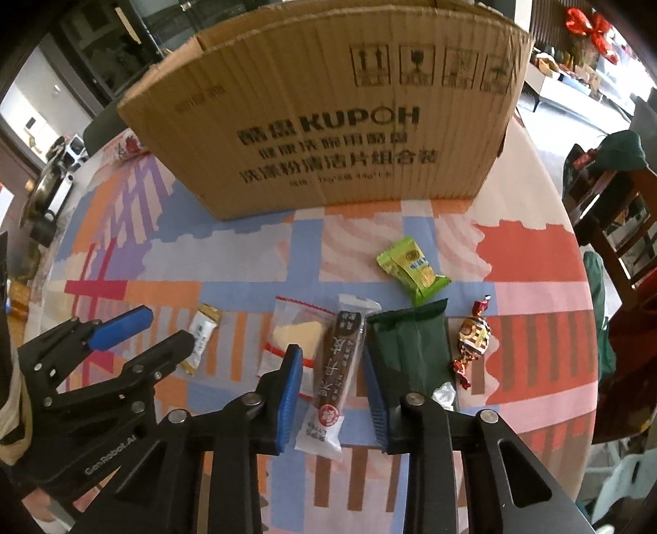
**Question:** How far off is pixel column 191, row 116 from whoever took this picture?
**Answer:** 10.0 centimeters

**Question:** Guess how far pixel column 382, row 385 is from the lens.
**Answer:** 8.6 centimeters

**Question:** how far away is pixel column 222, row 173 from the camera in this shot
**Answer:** 15.1 centimeters

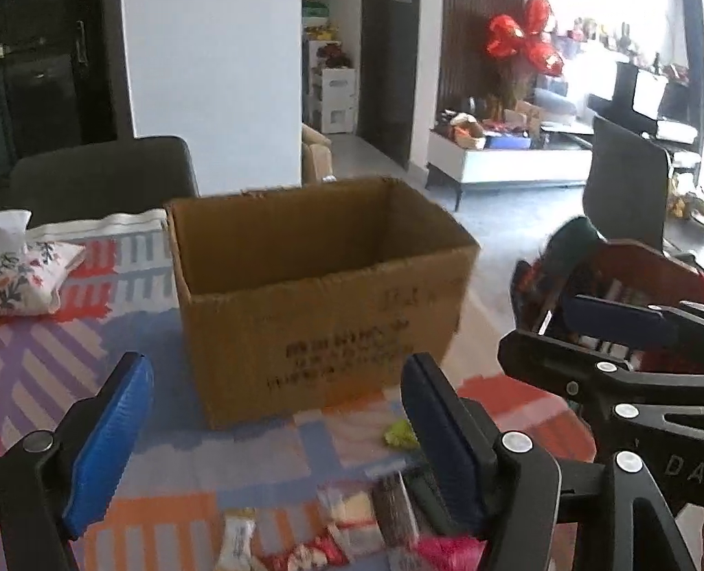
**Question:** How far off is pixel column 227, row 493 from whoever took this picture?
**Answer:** 28.7 centimeters

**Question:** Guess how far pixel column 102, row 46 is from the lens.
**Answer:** 105.0 centimeters

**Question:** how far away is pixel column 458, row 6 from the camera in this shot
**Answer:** 206.4 centimeters

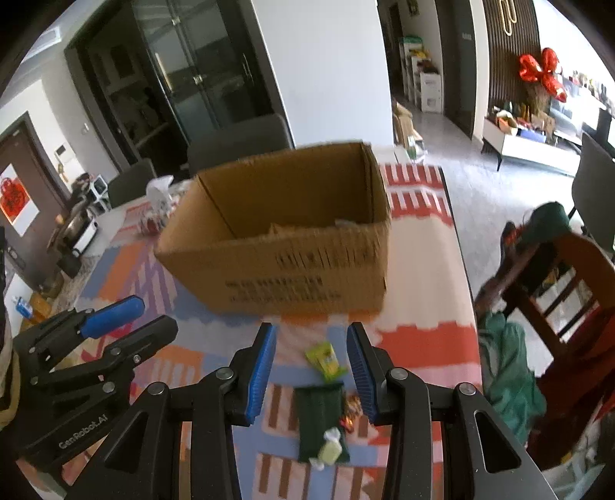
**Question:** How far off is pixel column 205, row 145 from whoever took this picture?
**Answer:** 64.2 centimeters

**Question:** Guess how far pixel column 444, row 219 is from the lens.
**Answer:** 36.0 centimeters

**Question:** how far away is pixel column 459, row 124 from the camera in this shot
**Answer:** 211.4 centimeters

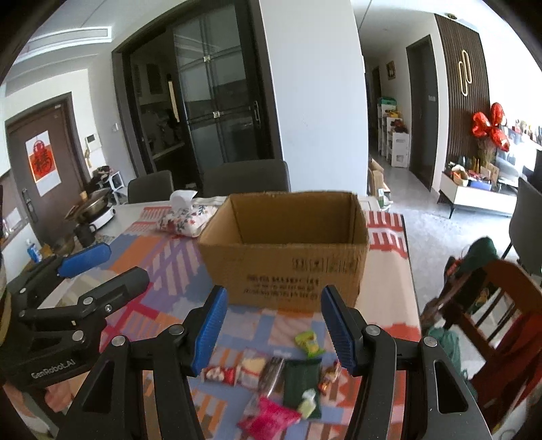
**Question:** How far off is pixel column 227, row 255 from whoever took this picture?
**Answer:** 27.3 centimeters

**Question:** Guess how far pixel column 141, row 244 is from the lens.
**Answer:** 58.3 centimeters

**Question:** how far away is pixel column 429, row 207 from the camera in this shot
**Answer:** 183.4 centimeters

